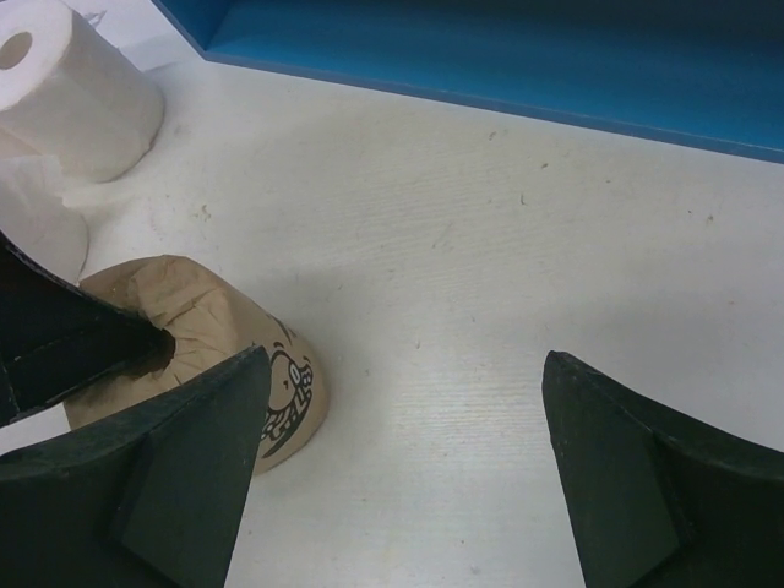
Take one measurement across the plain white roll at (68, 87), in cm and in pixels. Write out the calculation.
Real span ~ 10.4 cm
Edge pixels: (29, 145), (102, 38)
Span in pixels = sqrt((102 - 29)**2 + (145 - 38)**2) = 130 px
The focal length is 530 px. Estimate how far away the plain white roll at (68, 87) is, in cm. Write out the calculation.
Distance = focal length * real span / span in pixels = 530 * 10.4 / 130 = 42.4 cm
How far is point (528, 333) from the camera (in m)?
0.32
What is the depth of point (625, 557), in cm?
9.2
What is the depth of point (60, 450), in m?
0.08
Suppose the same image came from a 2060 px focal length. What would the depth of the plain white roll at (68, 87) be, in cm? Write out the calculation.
Distance = focal length * real span / span in pixels = 2060 * 10.4 / 130 = 164.8 cm
